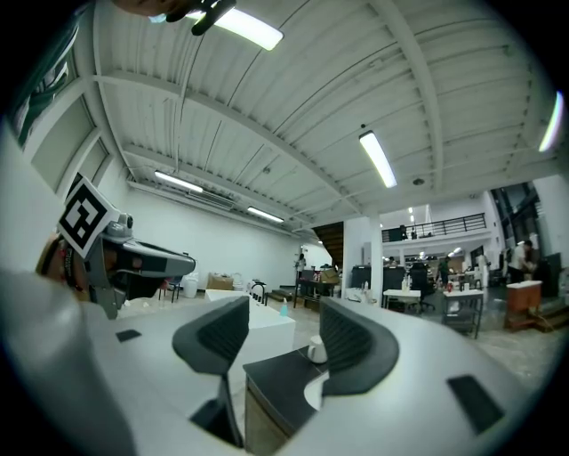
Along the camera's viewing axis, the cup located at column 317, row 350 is 0.4 m out.
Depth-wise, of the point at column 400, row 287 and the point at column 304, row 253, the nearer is the point at column 400, row 287.
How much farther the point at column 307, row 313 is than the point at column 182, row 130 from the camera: 1.7 m.
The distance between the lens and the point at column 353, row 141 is 1.6 m.
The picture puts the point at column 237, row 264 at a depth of 4.4 m.
